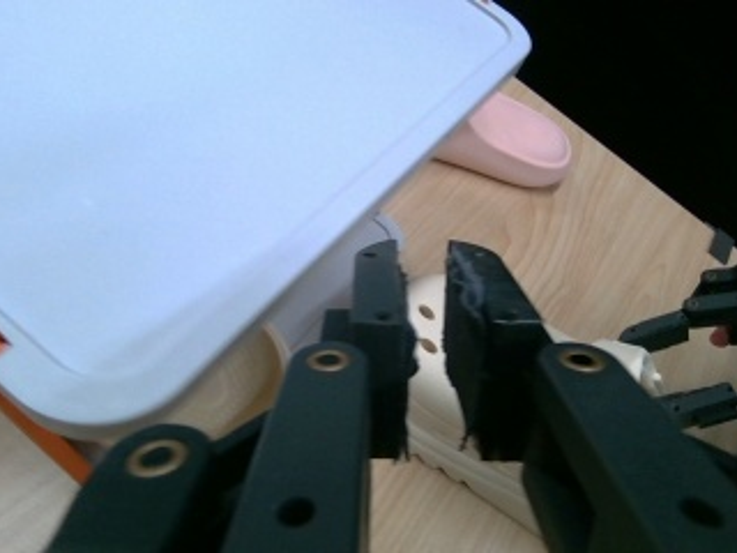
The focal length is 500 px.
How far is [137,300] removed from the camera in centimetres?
11.4

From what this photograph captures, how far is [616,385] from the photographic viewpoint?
0.212 feet

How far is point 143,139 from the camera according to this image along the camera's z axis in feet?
0.451

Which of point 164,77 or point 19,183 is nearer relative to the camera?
point 19,183

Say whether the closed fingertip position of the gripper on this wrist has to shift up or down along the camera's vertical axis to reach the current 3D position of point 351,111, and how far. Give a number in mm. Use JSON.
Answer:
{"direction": "up", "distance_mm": 58}

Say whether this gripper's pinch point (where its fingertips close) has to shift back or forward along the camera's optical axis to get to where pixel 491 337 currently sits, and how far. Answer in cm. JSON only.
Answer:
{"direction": "back", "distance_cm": 3.7}

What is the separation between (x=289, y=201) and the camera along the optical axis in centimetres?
14.2

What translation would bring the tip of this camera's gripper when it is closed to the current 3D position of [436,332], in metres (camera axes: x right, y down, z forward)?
(0.024, 0.027, 0.144)

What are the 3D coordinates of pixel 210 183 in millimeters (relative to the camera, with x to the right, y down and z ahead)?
(-43, -26, 137)

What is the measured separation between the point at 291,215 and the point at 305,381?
8.1 centimetres

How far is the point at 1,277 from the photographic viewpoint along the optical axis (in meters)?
0.108

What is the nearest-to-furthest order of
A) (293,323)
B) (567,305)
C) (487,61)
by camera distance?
(487,61) → (293,323) → (567,305)

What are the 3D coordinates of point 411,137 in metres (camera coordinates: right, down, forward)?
(0.015, -0.047, 0.170)

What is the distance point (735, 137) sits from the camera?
22.34 inches

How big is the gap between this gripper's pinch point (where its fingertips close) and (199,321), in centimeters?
5.0

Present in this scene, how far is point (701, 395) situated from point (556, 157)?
24.5 centimetres

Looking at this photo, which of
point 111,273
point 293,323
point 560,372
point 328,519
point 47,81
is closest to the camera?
point 328,519

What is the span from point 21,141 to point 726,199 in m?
0.723

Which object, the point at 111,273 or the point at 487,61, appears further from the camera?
the point at 487,61

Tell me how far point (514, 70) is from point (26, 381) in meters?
0.210

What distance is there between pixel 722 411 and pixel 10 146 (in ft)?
1.041

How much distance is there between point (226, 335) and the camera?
0.115 meters

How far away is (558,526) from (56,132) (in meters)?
0.143

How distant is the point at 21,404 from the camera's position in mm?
96

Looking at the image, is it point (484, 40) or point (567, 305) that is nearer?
point (484, 40)

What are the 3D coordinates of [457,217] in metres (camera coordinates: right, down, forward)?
(0.071, -0.047, 0.401)

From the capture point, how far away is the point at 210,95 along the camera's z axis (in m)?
0.153
